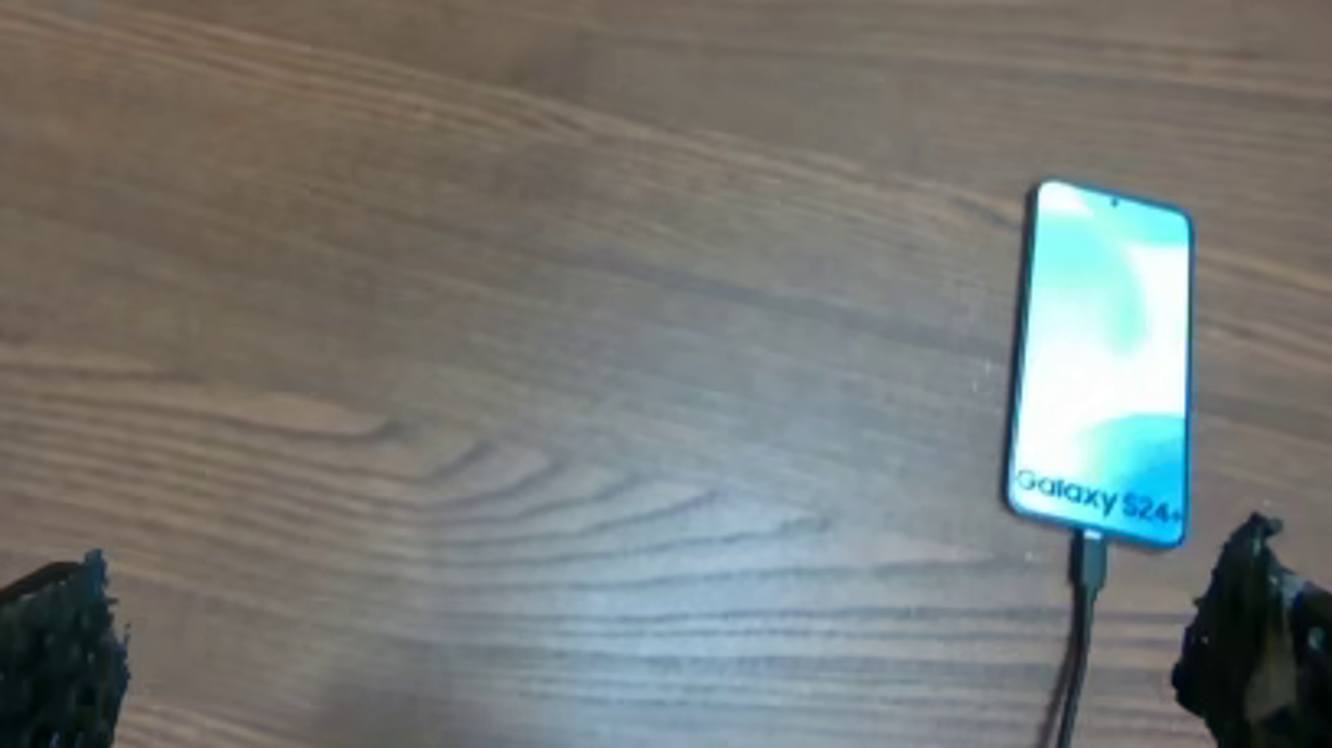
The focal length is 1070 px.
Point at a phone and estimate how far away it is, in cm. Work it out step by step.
Pixel: (1098, 429)
Endpoints: (1016, 356), (1188, 370)
Apparent size = sqrt((1188 - 1016)**2 + (370 - 356)**2) = 173 px
Physical size ~ 7.7 cm
Distance = focal length * physical size / apparent size = 1070 * 7.7 / 173 = 47.6 cm
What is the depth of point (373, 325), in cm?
44.4
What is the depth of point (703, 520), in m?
0.42
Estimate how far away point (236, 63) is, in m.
0.49
